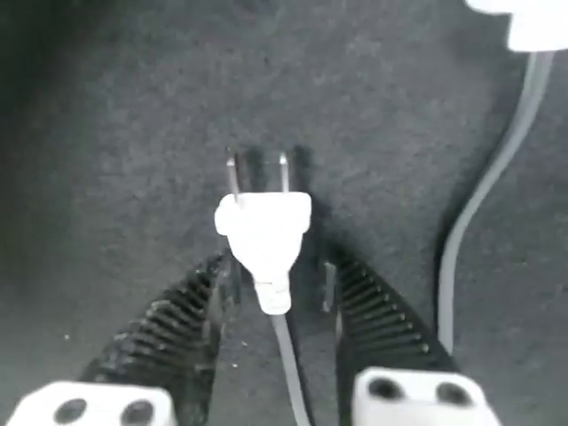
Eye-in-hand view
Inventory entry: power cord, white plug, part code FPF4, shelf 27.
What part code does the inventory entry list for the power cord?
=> The part code listed for the power cord is FPF4.
How far is the black table near (107, 106) from the spot at (422, 110)? No need to be exact.
=> ~3 in.
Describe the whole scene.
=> A white electrical plug with a grey cord lies on a dark, slightly speckled surface. Black ribbed fingers with white parts reach in from the bottom of the view. At the upper right, part of another white object is visible with a grey cord running down from it.
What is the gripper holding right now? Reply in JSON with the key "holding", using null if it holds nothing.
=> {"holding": null}
At what distance from the camera does the spot at (422, 110) appear? No need to be exact.
=> ~4 in.
what is distance of the black table near (107, 106) to the camera
No need to be exact.
=> ~4 in.
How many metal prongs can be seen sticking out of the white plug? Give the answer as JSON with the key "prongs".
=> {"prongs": 2}
